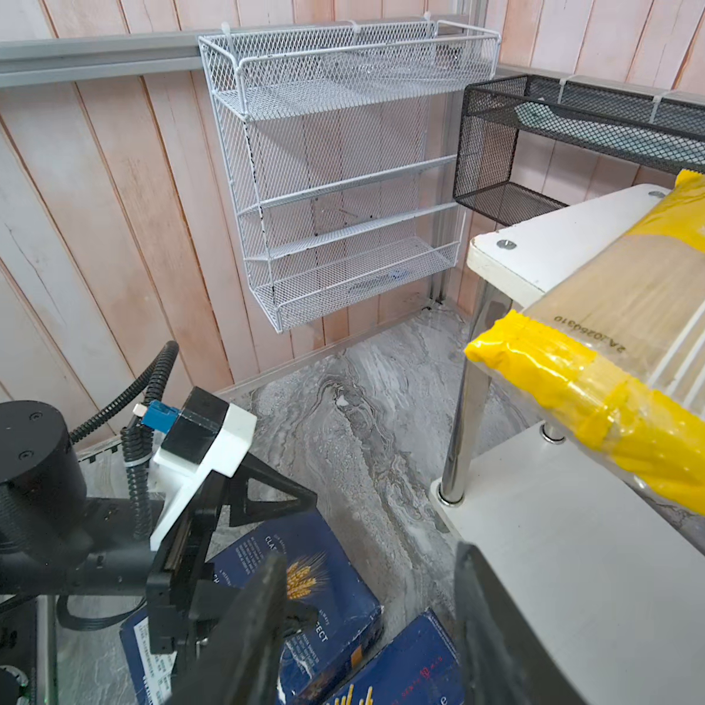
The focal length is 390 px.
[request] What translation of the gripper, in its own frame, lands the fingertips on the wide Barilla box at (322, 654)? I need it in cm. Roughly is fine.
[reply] left by 3 cm, down by 28 cm, forward by 12 cm
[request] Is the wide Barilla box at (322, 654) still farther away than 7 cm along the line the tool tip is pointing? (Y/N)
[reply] Y
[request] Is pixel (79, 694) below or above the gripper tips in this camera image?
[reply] below
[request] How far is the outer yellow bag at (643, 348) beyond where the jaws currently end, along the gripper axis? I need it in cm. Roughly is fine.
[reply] 7 cm
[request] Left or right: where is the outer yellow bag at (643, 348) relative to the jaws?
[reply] right
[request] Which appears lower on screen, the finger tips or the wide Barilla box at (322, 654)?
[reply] the wide Barilla box at (322, 654)
